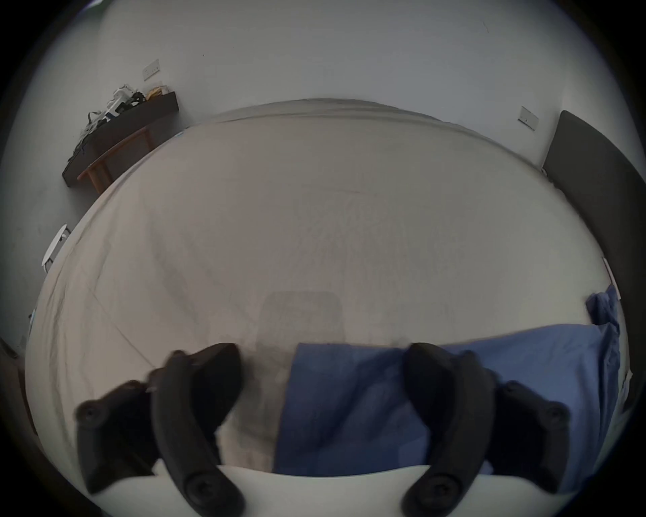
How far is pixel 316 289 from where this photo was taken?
12.0cm

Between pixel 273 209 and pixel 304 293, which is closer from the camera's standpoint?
pixel 304 293

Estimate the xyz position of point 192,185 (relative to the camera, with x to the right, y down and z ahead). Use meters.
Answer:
(-0.182, -0.103, 0.214)

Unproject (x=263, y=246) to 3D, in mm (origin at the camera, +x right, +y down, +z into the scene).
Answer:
(-46, -10, 142)

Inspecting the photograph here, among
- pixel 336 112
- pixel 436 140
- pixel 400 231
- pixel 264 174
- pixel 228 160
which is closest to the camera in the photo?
pixel 400 231

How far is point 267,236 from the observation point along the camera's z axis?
0.489 feet

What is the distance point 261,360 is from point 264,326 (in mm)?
20

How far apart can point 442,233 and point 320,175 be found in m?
0.147

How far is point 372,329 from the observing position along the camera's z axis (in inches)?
4.09

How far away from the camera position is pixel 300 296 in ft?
0.385

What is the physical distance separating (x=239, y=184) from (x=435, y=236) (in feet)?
0.717

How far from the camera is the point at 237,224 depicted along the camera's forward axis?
159mm

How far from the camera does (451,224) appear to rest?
16.1 cm

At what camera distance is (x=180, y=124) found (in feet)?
2.514

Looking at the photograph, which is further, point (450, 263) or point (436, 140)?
point (436, 140)

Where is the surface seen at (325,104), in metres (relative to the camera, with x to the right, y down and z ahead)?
(0.007, -0.604, 0.586)

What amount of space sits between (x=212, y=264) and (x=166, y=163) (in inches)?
15.46

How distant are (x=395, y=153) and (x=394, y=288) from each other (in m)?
0.252

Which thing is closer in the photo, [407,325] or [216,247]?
[407,325]

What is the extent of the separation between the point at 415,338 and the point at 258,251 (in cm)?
12.3

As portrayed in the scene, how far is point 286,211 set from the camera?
168 mm

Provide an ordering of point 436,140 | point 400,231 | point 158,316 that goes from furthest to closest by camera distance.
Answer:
point 436,140
point 400,231
point 158,316

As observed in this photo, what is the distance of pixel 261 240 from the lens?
5.75 inches
